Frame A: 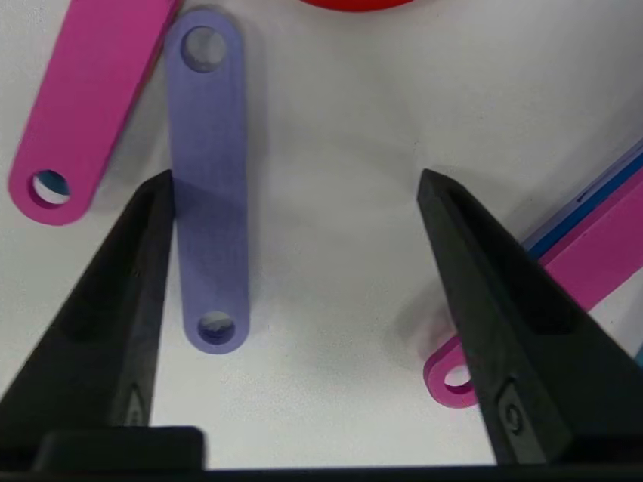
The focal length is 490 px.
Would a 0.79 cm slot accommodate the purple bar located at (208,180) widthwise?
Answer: no
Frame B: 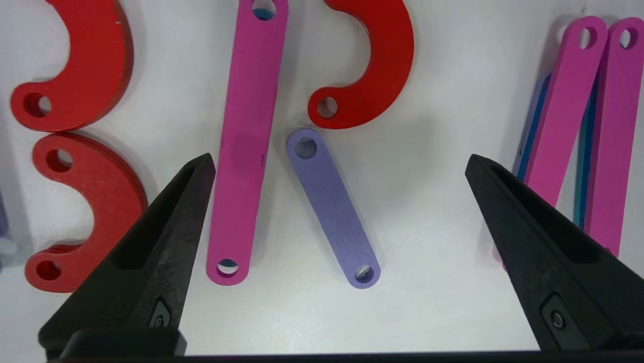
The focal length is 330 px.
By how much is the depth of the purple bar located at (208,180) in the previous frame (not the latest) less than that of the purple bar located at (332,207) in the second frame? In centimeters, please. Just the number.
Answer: 3.4
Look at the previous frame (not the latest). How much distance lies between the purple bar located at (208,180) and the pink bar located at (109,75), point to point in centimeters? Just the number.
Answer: 3.3
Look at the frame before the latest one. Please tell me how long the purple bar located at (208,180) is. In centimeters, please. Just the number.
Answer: 9.0
